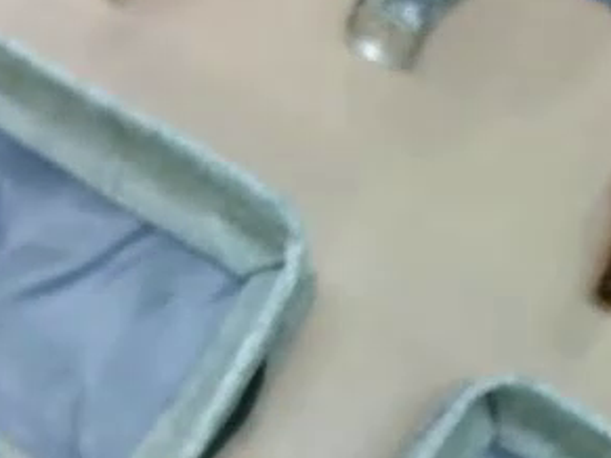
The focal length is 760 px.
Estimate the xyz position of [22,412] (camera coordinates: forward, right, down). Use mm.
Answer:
(436, -175, 105)

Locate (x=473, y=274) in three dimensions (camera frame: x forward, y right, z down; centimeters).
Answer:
(47.4, 10.6, 2.8)

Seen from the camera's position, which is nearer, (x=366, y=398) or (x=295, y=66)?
(x=366, y=398)

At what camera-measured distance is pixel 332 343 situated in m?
0.458

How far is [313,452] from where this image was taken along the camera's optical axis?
436 mm

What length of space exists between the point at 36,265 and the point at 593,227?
36.3 cm

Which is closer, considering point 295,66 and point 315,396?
point 315,396

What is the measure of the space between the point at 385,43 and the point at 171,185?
0.579ft

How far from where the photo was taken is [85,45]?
52.2cm

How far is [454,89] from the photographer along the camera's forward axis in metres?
0.519

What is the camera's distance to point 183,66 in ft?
1.699

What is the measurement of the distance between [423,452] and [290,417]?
123mm

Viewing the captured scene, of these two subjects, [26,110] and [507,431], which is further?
[26,110]

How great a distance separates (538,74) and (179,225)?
10.74 inches

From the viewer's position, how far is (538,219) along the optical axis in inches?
19.24

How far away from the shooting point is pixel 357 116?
50.9cm

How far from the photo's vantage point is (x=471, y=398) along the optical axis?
0.341 meters

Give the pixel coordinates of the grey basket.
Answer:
(467, 435)
